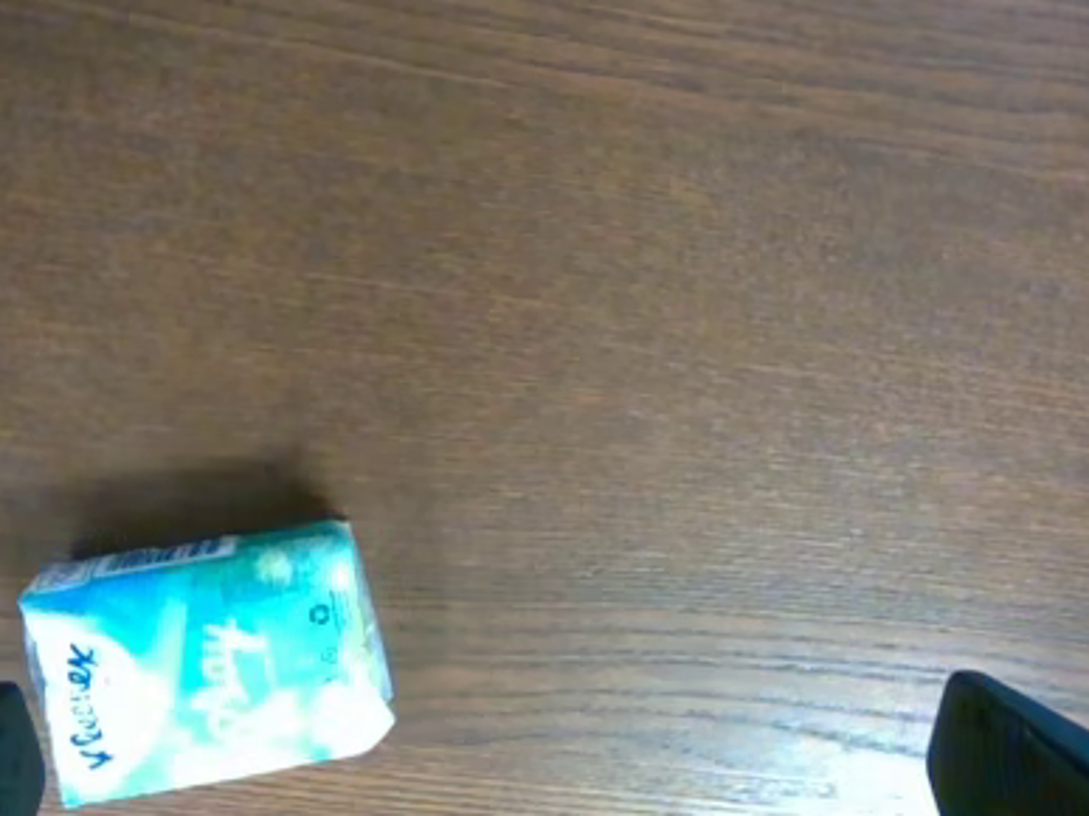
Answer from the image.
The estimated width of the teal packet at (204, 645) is 0.075 metres.
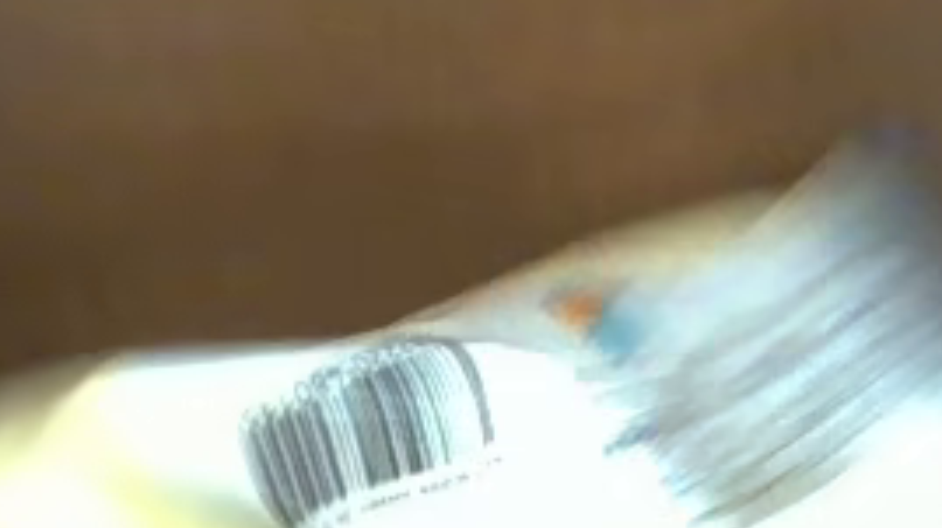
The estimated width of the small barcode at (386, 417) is 0.029 metres.
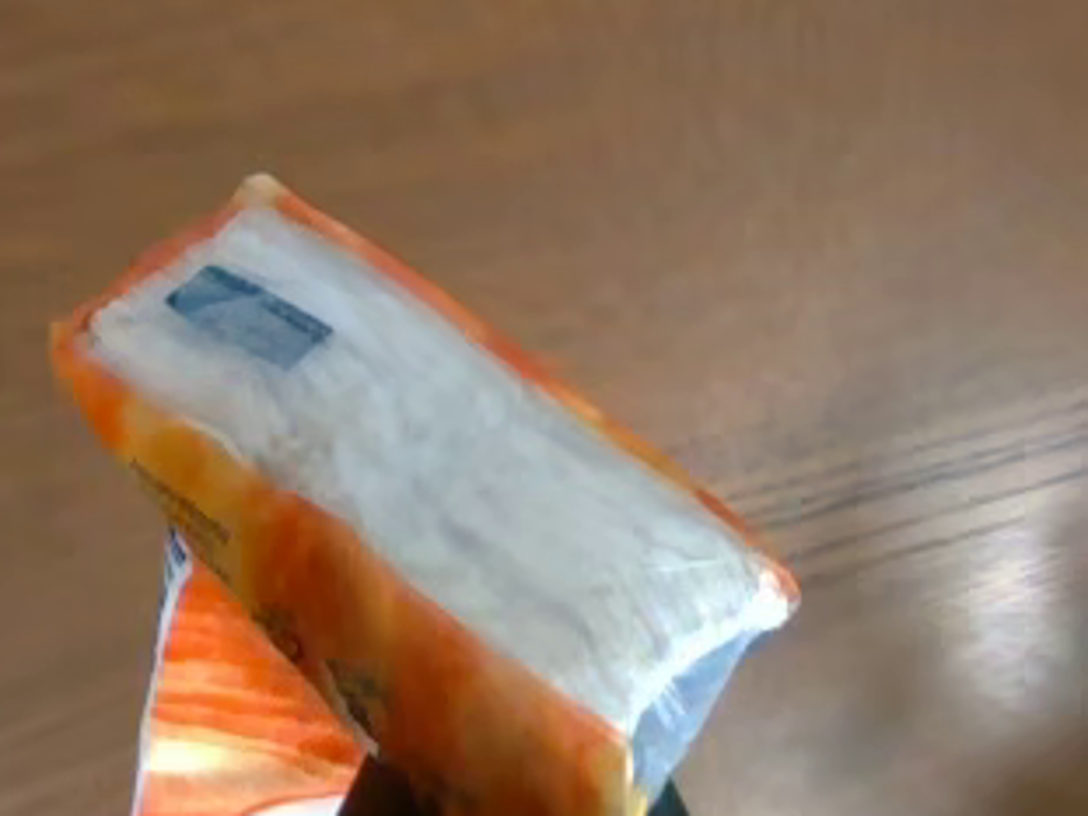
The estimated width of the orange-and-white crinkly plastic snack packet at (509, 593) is 0.029 metres.
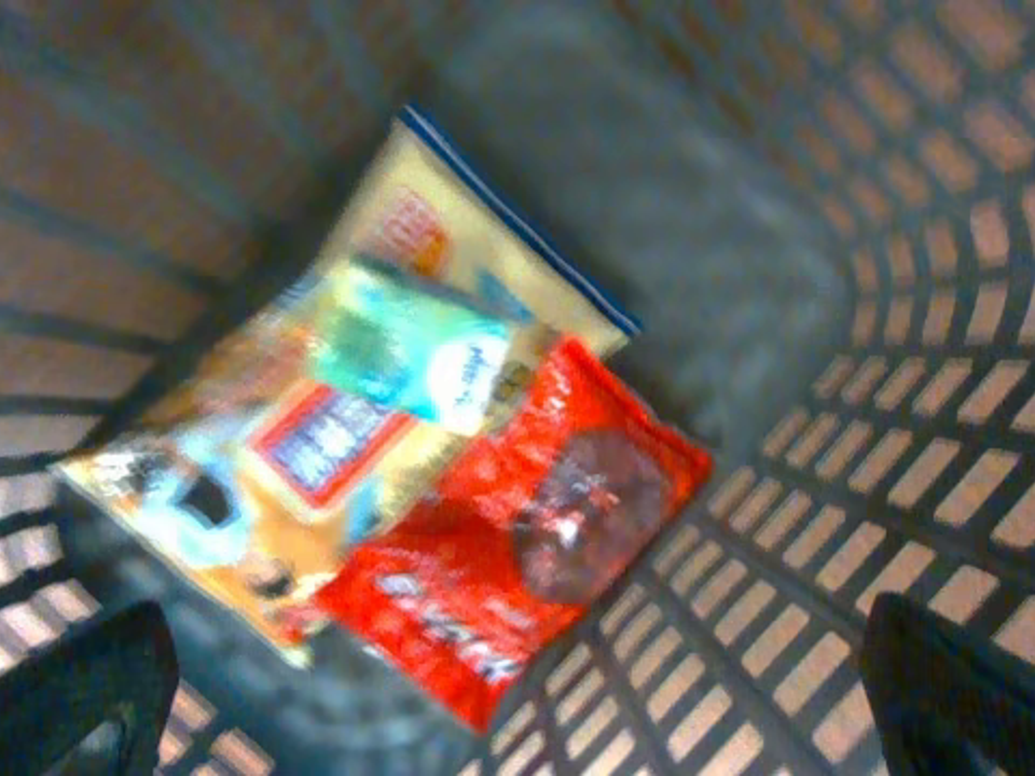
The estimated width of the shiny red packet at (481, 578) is 0.084 metres.
